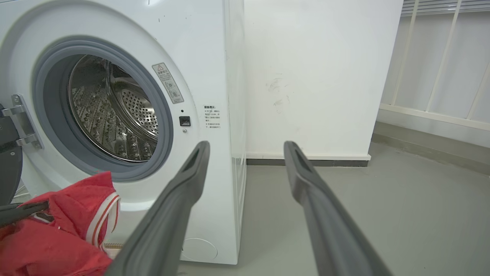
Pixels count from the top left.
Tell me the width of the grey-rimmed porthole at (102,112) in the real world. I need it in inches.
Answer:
13.3 in.
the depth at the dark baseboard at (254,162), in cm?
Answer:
113.4 cm.
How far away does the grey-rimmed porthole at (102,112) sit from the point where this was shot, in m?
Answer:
0.751 m.
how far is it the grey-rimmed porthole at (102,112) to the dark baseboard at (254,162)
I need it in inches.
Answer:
30.8 in.
